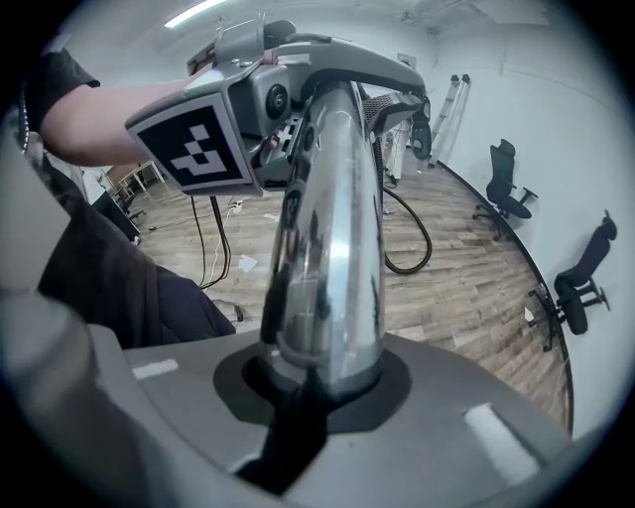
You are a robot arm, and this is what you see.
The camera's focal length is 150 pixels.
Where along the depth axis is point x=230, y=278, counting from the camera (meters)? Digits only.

1.054

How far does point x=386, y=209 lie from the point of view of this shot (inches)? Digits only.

58.2

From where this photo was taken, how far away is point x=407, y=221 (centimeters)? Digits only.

137.0

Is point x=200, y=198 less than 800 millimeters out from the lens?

No.

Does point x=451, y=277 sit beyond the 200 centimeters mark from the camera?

No.

